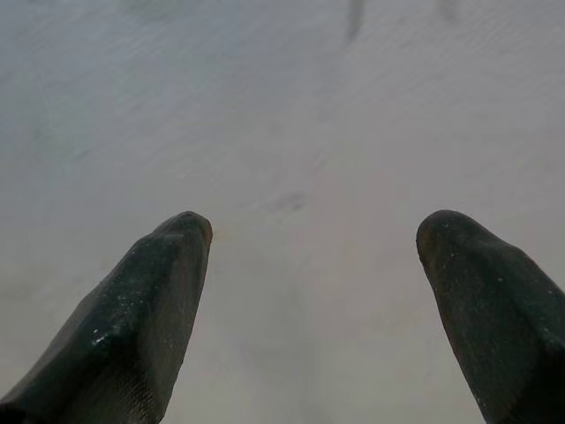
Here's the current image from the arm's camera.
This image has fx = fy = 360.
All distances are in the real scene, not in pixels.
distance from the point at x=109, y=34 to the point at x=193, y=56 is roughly 5 centimeters
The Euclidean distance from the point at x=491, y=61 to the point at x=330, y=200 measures 13 centimeters.
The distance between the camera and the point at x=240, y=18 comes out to 19 centimeters.
